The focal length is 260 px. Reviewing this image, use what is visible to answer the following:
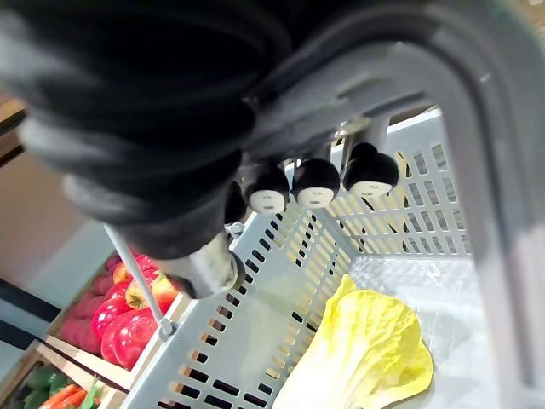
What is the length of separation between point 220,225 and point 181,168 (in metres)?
0.025

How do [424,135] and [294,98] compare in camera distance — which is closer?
[294,98]

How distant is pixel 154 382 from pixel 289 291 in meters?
0.157

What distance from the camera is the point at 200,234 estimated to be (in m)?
0.072

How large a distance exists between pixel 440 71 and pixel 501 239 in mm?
43

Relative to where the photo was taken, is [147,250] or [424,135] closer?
[147,250]

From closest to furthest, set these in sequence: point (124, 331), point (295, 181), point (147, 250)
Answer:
point (147, 250)
point (295, 181)
point (124, 331)

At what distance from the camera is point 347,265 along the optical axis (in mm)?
361

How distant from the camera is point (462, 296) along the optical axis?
0.263 m

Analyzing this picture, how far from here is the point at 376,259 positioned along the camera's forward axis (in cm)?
35.1

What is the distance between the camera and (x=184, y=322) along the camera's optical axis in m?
0.229

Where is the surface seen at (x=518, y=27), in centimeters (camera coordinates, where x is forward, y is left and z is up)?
(4.6, -4.7, 3.5)

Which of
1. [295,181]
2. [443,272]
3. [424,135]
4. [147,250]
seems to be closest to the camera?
[147,250]

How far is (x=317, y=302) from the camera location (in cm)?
32.4

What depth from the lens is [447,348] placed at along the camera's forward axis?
0.801ft

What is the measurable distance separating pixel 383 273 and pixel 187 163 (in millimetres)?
335

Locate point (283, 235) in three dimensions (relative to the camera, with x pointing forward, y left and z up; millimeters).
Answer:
(303, -20, -25)

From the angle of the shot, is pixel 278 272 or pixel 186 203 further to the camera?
pixel 278 272

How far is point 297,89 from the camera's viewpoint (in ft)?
0.211

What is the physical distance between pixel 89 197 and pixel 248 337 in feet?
0.812

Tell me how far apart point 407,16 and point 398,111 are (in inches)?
0.98

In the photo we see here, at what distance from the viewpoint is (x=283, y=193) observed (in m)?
0.111

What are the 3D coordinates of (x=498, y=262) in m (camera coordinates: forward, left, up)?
(0.066, -0.060, -0.012)
